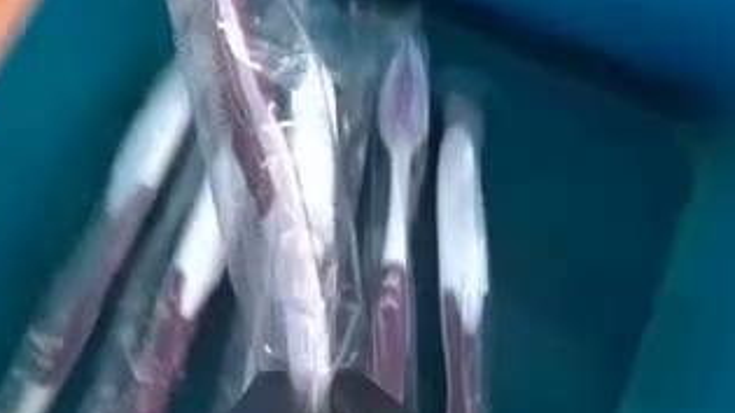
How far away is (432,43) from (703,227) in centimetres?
9.3

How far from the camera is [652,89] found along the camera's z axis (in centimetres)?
24.6

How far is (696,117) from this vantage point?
0.798 feet

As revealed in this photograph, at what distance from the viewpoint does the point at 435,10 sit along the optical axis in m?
0.246

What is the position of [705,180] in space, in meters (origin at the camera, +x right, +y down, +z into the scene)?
(0.096, -0.007, 0.238)

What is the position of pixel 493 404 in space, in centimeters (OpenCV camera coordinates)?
(3.3, 5.4, 20.9)

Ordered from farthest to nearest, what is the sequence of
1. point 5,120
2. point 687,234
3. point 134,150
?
point 687,234 → point 134,150 → point 5,120

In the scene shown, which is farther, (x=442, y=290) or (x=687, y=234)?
(x=687, y=234)

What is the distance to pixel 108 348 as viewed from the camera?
19.0 cm

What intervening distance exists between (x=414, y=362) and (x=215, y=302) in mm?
55

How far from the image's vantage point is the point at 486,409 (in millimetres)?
203

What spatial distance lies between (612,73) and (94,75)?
0.505ft

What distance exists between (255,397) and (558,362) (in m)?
0.144

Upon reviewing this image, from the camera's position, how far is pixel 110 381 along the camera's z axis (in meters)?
0.186

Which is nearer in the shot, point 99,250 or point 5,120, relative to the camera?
point 5,120

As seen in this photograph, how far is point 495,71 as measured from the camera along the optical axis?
0.244 m

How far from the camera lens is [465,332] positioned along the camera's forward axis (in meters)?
0.203
